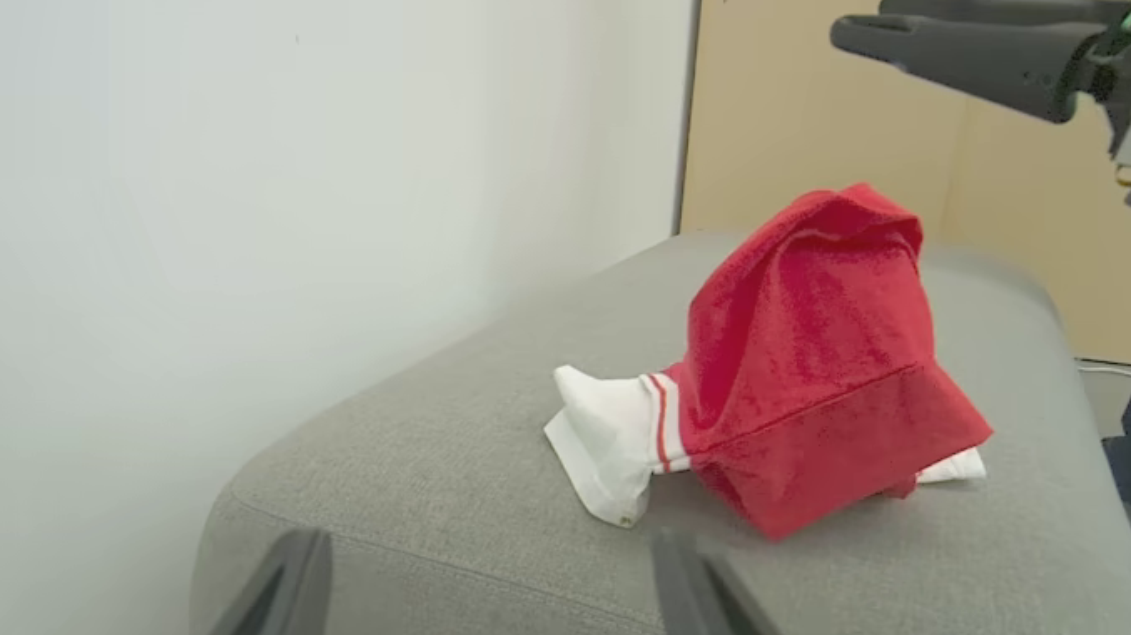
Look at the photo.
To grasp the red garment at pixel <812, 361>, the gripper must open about 11.2 centimetres.
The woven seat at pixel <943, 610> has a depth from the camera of 36.4 centimetres.
